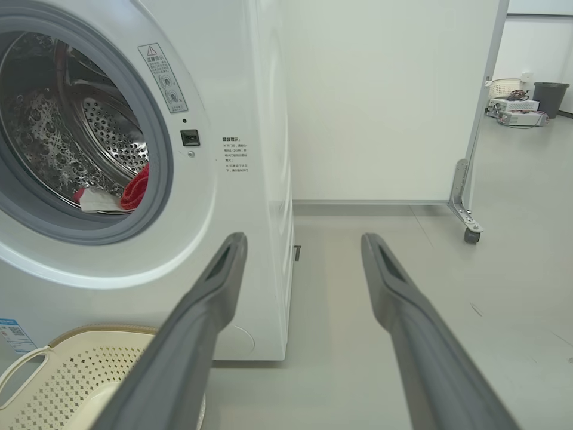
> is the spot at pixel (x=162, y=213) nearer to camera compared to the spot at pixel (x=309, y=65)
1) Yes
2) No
1)
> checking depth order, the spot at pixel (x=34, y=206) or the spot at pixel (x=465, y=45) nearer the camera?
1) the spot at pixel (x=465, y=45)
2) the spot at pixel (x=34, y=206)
2)
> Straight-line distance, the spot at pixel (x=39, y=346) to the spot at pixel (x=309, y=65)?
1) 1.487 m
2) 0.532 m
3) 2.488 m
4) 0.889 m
4)
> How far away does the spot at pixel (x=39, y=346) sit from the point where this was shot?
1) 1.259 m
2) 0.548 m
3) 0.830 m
2)
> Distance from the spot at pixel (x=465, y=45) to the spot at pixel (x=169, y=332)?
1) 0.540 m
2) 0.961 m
2)
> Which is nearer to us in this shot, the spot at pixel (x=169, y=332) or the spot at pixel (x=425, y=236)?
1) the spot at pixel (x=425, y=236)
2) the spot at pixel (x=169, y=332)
2)
